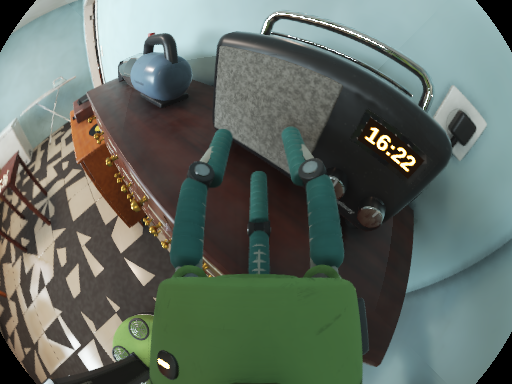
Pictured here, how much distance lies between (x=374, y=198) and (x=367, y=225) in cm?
2.6

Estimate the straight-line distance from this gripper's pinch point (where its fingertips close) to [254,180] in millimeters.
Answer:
23

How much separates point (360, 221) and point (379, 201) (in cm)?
2.6

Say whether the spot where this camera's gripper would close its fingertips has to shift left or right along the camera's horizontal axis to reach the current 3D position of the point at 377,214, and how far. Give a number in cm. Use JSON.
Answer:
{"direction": "right", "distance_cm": 10.5}

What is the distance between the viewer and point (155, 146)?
0.222 meters

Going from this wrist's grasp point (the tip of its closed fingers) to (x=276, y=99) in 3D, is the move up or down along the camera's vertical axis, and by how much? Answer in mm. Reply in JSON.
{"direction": "up", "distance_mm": 59}

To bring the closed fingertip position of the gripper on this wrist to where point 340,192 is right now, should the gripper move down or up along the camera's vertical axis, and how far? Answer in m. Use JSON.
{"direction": "down", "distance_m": 0.025}

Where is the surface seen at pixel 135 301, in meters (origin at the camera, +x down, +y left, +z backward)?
(0.768, 0.845, -0.859)

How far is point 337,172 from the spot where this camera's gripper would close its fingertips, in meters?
0.072

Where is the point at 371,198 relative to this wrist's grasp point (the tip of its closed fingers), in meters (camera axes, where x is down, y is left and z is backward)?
(0.030, -0.104, -0.008)

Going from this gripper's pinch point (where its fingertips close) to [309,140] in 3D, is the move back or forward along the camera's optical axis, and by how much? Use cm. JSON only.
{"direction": "forward", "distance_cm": 2.1}

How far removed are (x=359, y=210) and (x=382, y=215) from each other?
23 mm

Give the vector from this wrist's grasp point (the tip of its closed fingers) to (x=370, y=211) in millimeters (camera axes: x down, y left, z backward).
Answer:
(41, -99, -3)

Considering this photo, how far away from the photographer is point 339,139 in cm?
13.1

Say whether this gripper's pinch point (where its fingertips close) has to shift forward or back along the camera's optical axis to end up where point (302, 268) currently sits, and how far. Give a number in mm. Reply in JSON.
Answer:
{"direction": "forward", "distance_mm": 28}

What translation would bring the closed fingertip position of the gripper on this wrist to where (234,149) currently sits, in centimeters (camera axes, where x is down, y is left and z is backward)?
(-3.6, 3.2, -11.4)

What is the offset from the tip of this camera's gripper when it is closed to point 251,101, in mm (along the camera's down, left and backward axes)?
(-67, 6, -33)

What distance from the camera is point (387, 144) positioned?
104 millimetres

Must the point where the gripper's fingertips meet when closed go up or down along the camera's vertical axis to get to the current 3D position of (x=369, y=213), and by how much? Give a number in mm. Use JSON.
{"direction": "down", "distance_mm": 43}

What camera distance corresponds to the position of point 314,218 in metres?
0.069
